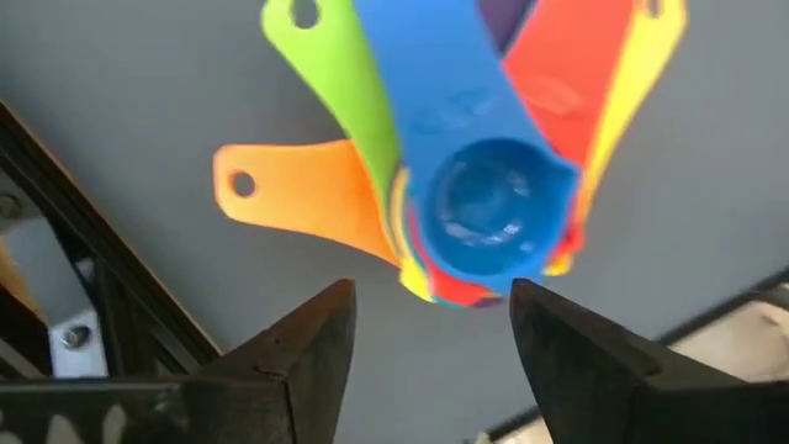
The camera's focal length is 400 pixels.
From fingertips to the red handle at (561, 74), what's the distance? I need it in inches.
I estimate 3.4 inches.

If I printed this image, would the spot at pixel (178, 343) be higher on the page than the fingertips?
No.

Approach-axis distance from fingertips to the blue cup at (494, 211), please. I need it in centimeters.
Close to 4.1 centimeters.

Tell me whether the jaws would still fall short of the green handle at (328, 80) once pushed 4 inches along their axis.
No.

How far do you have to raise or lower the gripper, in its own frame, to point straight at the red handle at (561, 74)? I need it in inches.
The up/down offset of the red handle at (561, 74) from the tool axis, in the gripper's own frame, is 2.3 inches up.

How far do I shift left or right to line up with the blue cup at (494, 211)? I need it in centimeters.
Best guess: 2.5 centimeters right.

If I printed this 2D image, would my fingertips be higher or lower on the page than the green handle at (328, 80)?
In the 2D image, the fingertips appear lower than the green handle at (328, 80).

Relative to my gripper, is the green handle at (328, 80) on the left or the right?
Pretty sure it's left.

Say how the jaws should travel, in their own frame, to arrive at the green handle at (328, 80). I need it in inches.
You'd move 1.3 inches left, 2.2 inches up and 1.8 inches forward.

